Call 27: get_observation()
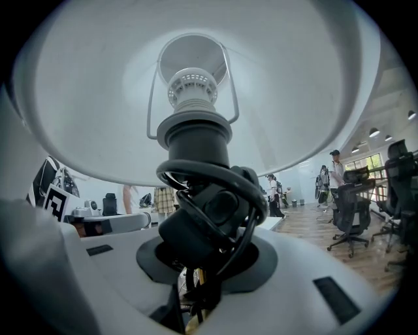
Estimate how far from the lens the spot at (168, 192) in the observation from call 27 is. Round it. 2.0 m.
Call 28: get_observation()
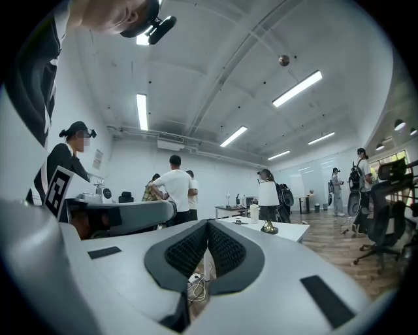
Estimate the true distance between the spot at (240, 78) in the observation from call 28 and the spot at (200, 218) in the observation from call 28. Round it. 4.6 m.
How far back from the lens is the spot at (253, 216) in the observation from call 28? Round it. 0.9 m.
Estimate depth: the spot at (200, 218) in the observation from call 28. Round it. 3.7 m.
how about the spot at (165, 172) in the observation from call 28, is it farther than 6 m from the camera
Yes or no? No.
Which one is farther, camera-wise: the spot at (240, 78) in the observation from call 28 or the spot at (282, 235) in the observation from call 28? The spot at (240, 78) in the observation from call 28.
